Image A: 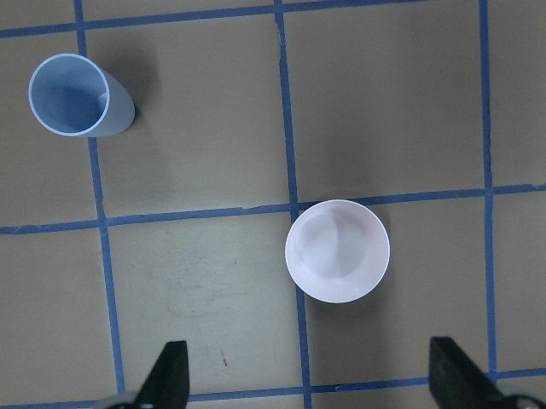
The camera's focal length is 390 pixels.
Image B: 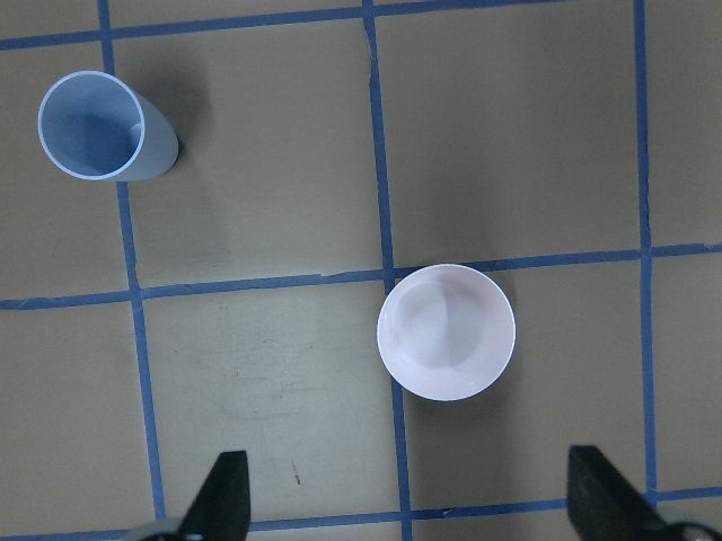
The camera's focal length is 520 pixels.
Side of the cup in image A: left.
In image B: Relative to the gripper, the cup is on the left.
